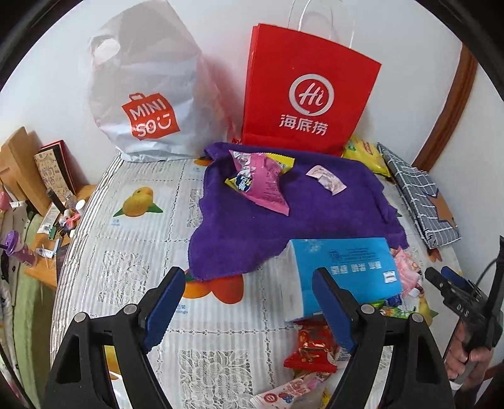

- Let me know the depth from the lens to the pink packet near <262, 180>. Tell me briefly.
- Depth: 265 millimetres.
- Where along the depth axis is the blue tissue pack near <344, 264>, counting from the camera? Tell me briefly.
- About 191 millimetres.
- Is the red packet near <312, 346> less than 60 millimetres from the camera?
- No
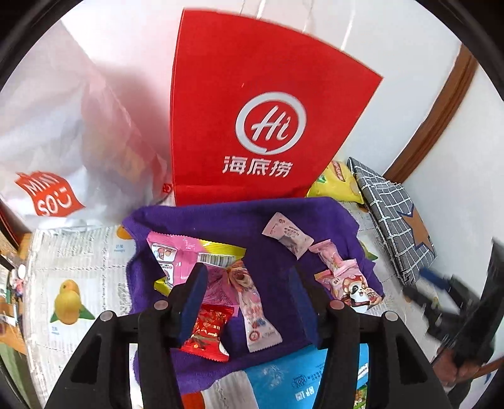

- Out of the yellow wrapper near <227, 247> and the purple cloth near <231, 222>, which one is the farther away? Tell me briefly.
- The purple cloth is further away.
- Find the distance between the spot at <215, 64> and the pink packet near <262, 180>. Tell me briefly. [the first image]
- Estimated: 288 millimetres.
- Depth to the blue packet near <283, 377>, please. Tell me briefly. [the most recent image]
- Its depth is about 134 millimetres.
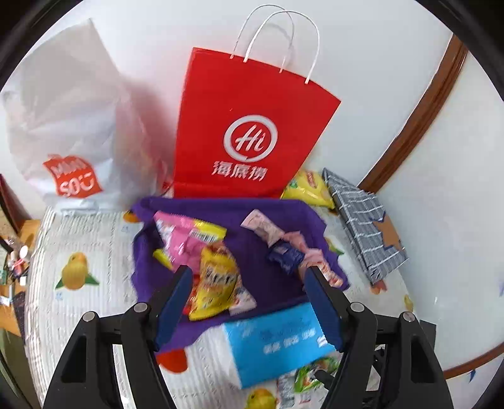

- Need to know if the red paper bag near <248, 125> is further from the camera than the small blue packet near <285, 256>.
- No
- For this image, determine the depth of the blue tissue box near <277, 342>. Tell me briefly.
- It's roughly 195 millimetres from the lens.
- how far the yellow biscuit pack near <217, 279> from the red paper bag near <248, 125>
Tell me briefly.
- Looks like 215 millimetres.
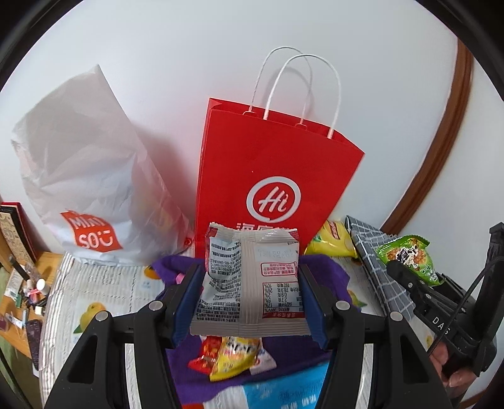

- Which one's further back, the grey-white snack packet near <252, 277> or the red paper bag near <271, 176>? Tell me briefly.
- It's the red paper bag.
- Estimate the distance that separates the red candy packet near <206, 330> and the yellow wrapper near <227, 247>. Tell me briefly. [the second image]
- The distance is about 91 millimetres.
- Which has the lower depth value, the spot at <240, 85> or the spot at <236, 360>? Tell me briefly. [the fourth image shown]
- Looks like the spot at <236, 360>.
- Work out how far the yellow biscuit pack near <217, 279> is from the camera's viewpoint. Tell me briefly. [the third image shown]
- The yellow biscuit pack near <217, 279> sits about 208 millimetres away.
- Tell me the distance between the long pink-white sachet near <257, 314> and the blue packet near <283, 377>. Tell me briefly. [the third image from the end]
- ~85 millimetres
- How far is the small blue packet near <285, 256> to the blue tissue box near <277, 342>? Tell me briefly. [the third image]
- 154 millimetres
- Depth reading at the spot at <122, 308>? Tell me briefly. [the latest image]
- Roughly 237 millimetres.
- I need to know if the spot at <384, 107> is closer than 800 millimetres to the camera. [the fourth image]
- Yes
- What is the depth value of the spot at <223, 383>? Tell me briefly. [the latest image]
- Somewhere near 173 millimetres.
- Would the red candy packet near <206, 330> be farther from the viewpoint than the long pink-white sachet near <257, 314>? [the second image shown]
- No
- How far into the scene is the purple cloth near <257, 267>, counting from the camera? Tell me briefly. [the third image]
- Approximately 320 millimetres.
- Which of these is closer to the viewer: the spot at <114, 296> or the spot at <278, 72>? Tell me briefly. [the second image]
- The spot at <278, 72> is closer.
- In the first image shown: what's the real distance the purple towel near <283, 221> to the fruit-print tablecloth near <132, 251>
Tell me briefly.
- Estimated: 225 millimetres.
